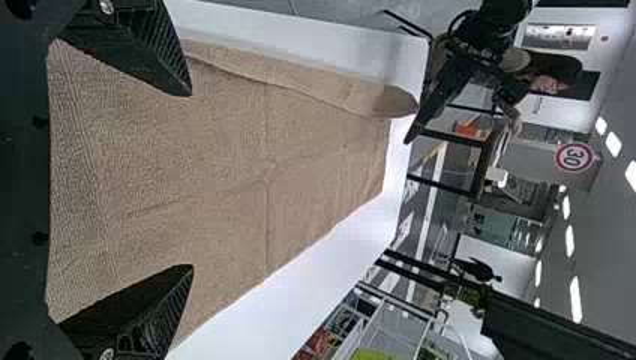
**What's the camera-distance offset of the surface at <206, 252> beyond the surface at <80, 203> (mm)?**
121 millimeters

**Let me know the depth of the surface at <501, 269>. (Unit: mm)**
9748 millimeters

**Depth of the surface at <305, 69> from the viewer (mm)?**
420 millimeters

